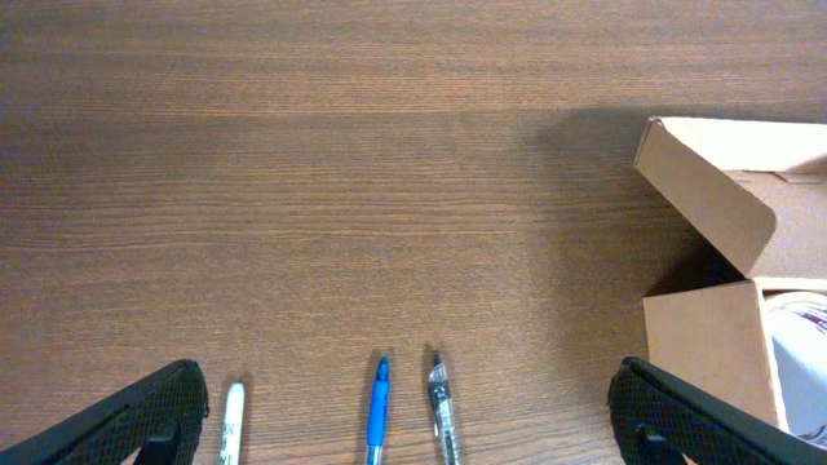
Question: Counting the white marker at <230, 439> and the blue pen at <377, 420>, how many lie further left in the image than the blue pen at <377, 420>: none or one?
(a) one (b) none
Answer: (a)

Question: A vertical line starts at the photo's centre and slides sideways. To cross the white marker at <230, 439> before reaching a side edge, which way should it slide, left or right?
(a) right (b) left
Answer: (b)

